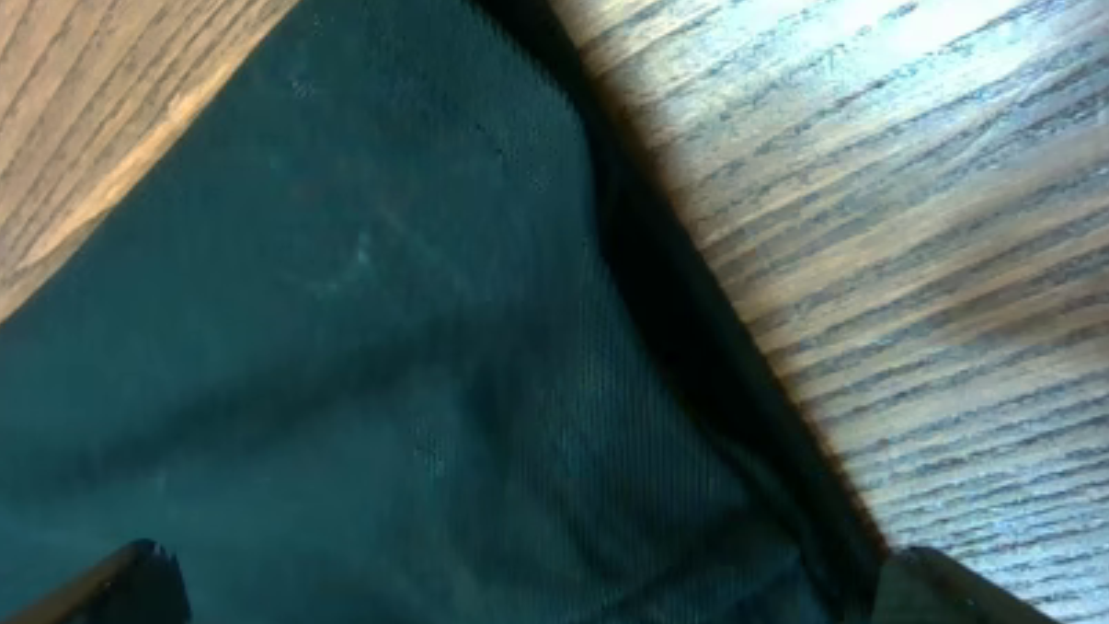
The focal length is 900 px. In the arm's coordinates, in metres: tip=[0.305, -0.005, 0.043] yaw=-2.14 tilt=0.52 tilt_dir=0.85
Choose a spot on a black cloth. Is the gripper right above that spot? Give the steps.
Black cloth: at (379, 374)
Spot straight below the gripper: (633, 464)
Gap right in the image ~ -0.055 m
Gap up in the image ~ -0.008 m, after correcting for the viewing angle (in raw pixels, the point is above the landing spot)
Image right, in the arm's axes = (cos(yaw), sin(yaw)) = (cos(-2.14), sin(-2.14)) = (-0.539, -0.842)
Image up, in the arm's axes = (-sin(yaw), cos(yaw)) = (0.842, -0.539)
Move = gap right * image right + gap up * image up = -0.055 * (-0.539, -0.842) + (-0.008) * (0.842, -0.539) = (0.023, 0.051) m
Target = tip + move = (0.305, -0.005) + (0.023, 0.051) = (0.328, 0.046) m
Distance to move = sqrt(0.023**2 + 0.051**2) = 0.056 m
Lined up (within 0.02 m)? 0.056 >= 0.02, so no
